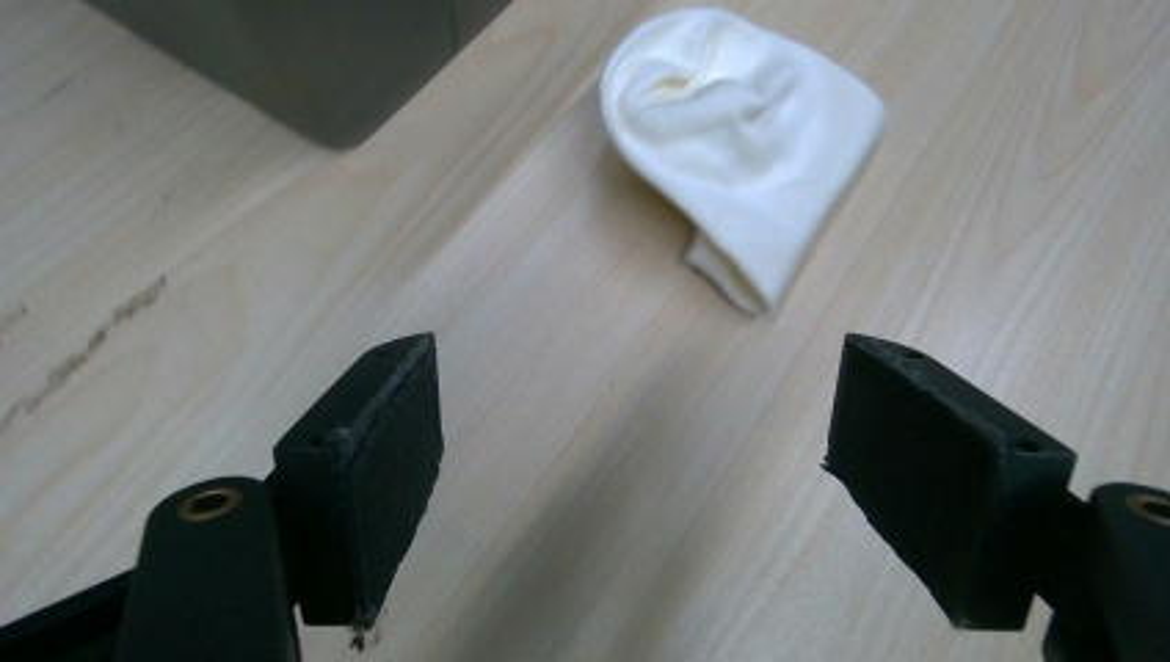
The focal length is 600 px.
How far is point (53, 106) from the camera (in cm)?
19.0
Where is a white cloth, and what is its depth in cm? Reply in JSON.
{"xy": [740, 119], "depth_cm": 17.4}
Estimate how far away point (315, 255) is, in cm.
17.7
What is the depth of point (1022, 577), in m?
0.069
